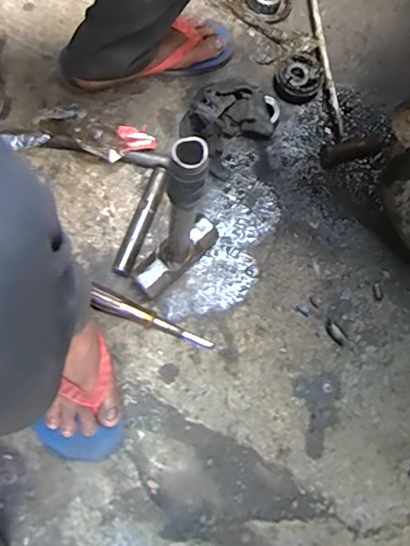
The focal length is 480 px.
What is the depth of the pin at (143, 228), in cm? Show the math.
Endpoints: (163, 167), (119, 276)
Physical size: about 16.7 cm
Size in the image = sqrt((163 - 119)^2 + (276 - 167)^2) = 118 px
Distance from the camera = focal length * physical size / size in the image = 480 * 16.7 / 118 = 67.9 cm
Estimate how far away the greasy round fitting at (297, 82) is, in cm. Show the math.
Endpoints: (298, 54), (298, 105)
Physical size: about 8.2 cm
Size in the image = 105 - 54 = 51 px
Distance from the camera = focal length * physical size / size in the image = 480 * 8.2 / 51 = 77.2 cm
